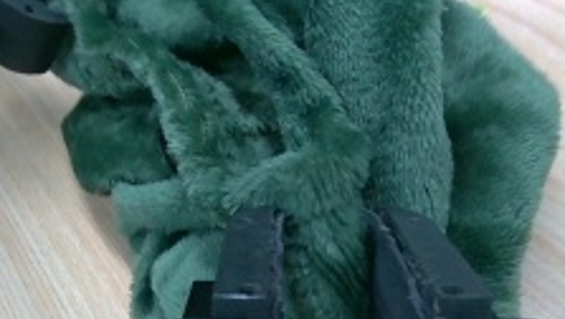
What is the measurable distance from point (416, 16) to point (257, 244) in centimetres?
7.0

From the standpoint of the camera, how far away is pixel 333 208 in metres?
0.101

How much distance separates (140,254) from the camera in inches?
5.65

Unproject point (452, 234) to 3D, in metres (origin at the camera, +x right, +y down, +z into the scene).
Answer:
(0.039, 0.017, 0.124)

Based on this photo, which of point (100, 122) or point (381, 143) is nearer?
point (381, 143)

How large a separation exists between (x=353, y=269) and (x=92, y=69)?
0.101 meters

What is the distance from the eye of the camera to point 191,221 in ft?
0.408

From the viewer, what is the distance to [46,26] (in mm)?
167

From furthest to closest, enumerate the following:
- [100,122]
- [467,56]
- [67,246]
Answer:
[67,246], [100,122], [467,56]

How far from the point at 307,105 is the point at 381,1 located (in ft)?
0.117

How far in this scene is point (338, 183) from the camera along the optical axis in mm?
101

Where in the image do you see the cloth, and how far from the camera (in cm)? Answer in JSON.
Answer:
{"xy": [325, 279], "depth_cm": 9.8}

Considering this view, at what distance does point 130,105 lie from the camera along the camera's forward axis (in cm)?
16.2

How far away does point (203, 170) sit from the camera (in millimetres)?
115

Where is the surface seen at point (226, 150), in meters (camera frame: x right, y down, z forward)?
(-0.012, -0.002, 0.119)

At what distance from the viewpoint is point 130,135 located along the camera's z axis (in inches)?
6.16

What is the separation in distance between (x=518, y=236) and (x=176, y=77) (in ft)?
0.283

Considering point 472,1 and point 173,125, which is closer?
point 173,125
